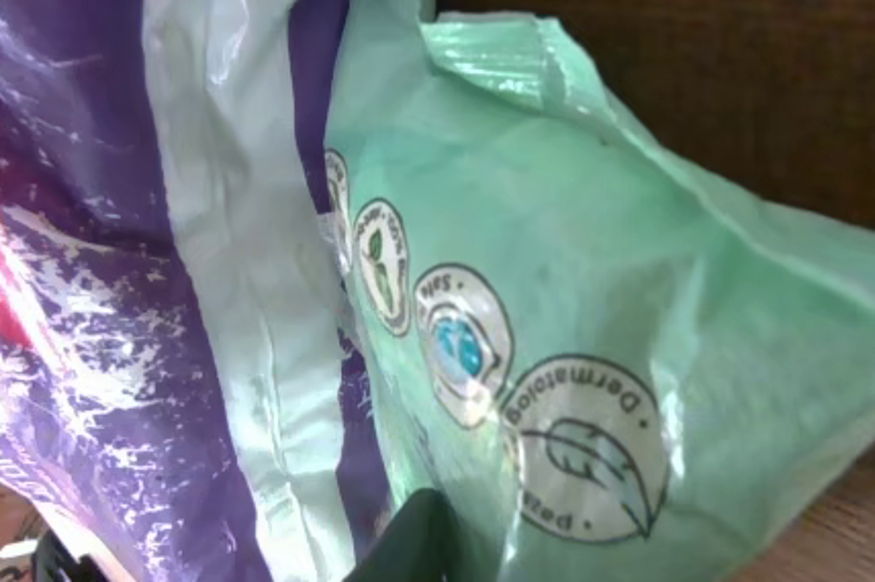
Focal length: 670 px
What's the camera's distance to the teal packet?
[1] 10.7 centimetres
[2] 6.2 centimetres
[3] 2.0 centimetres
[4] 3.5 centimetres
[2] 6.2 centimetres
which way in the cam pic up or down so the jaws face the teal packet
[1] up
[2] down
[1] up
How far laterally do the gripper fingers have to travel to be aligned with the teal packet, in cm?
right 1.2 centimetres
